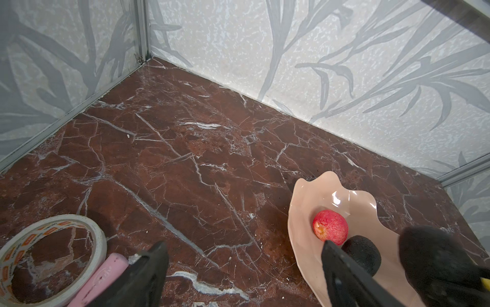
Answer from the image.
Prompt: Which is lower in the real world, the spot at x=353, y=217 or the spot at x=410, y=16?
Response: the spot at x=353, y=217

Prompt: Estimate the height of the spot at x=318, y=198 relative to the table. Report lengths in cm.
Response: 2.9 centimetres

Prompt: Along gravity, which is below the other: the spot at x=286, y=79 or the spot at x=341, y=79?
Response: the spot at x=286, y=79

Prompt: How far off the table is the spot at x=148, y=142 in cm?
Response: 0.0 centimetres

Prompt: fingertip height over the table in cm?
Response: 20.1 centimetres

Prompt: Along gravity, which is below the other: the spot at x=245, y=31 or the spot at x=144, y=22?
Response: the spot at x=144, y=22

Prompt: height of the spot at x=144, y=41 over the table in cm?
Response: 2.4 centimetres

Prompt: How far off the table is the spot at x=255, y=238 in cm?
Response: 0.0 centimetres

